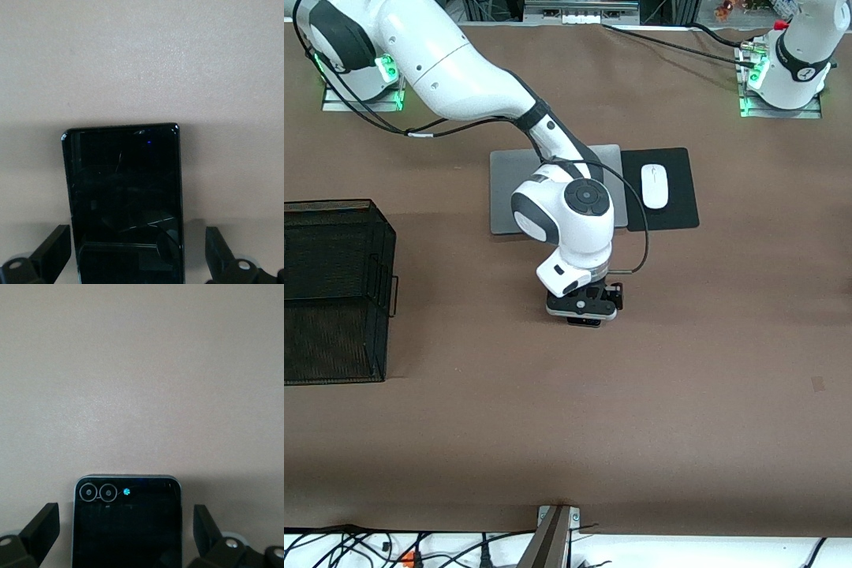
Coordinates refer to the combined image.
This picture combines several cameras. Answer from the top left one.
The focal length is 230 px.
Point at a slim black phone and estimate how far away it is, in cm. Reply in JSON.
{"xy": [123, 201], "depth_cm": 13.9}
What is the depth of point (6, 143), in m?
0.145
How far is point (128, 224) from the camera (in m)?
0.141
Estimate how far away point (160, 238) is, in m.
0.143
